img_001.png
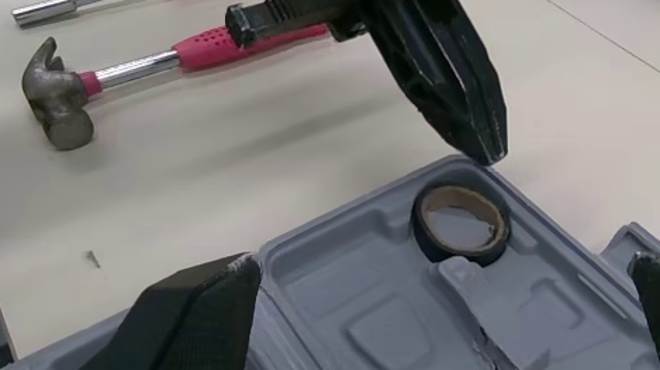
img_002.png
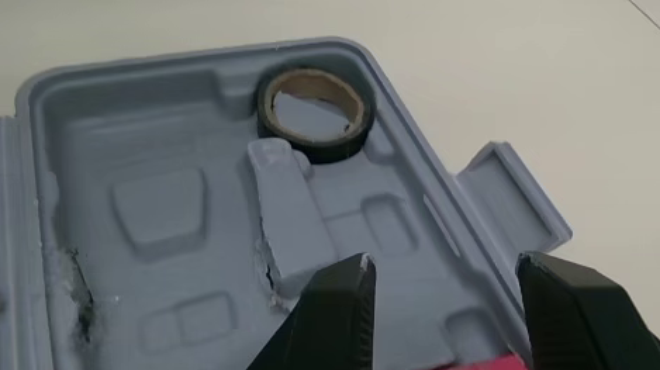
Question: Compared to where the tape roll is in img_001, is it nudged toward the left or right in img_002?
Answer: left

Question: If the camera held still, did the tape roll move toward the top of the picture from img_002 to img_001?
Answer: no

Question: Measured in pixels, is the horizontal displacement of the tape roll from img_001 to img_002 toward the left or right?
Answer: left

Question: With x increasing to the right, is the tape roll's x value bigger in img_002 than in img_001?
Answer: no

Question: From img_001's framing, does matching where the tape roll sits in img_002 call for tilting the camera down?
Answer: yes

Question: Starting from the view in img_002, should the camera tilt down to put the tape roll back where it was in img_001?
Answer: no

